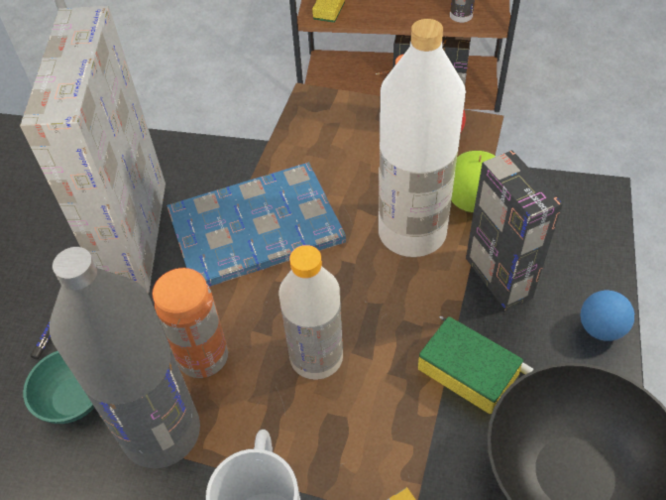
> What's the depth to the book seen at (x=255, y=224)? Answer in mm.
~974 millimeters
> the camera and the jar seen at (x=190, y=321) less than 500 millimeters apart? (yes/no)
no
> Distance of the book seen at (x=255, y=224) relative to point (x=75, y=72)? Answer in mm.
~312 millimeters
